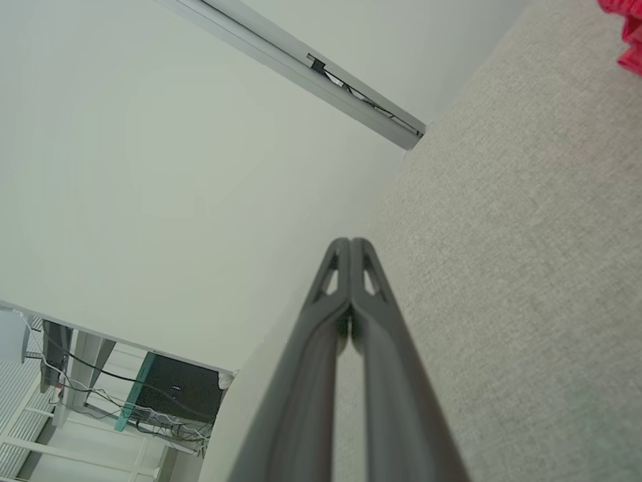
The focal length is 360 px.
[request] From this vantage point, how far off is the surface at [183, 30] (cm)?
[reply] 59 centimetres
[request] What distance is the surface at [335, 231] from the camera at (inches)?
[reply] 33 inches
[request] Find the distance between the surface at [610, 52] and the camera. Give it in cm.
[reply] 19 centimetres
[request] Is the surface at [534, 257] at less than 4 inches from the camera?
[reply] no
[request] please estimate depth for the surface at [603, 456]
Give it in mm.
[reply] 122 millimetres
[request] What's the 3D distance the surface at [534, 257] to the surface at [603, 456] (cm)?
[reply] 9 centimetres
